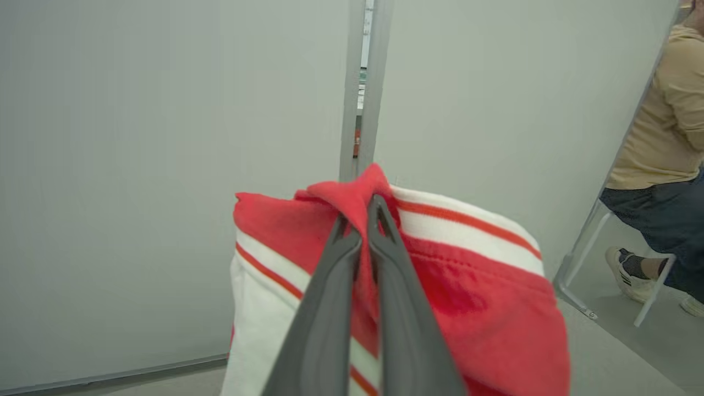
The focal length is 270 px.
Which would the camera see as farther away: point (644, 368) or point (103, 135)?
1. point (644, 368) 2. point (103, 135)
1. point (644, 368)
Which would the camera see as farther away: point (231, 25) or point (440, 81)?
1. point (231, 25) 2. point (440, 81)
2. point (440, 81)
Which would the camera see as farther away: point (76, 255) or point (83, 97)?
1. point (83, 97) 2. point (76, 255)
2. point (76, 255)
